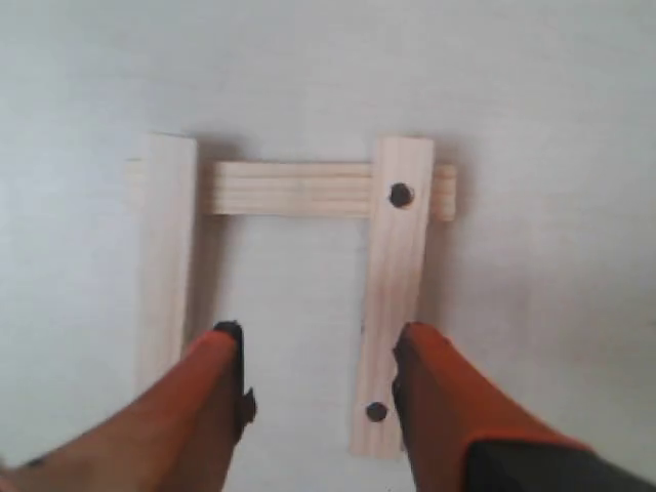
From the viewpoint of this photo, the spot at pixel <563, 398> is 16.5 cm away.
The straight-line distance between the spot at pixel <540, 147> and the spot at pixel <622, 473> is 11.3 cm.
The depth of the spot at pixel <198, 19> is 16.8 cm.
